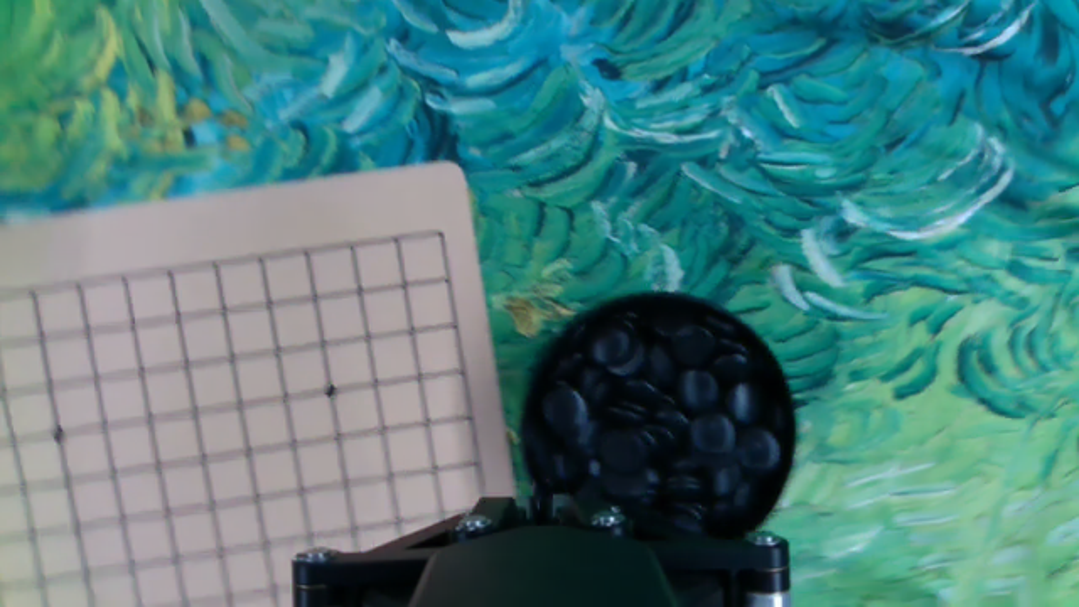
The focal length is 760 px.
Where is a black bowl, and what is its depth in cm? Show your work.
Position in the image: (658, 427)
Edge pixels: (536, 371), (792, 444)
Size in pixels = sqrt((792 - 536)^2 + (444 - 371)^2) = 266 px
Real size: about 12.7 cm
Depth = focal length * real size / size in pixels = 760 * 12.7 / 266 = 36.3 cm
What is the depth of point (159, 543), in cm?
39.0
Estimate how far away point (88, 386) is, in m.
0.386
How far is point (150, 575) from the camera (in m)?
0.390
